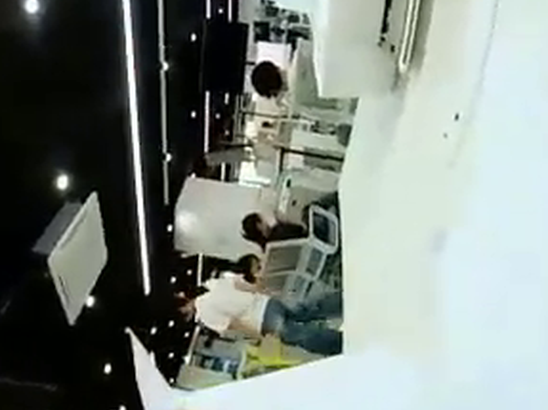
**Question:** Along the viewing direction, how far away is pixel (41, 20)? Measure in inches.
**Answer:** Roughly 97.9 in.

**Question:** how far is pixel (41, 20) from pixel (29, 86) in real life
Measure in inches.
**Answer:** Roughly 22.3 in.

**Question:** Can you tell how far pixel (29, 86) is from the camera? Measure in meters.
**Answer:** Roughly 2.517 m.

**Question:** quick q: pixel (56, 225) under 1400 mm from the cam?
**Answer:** Nope.

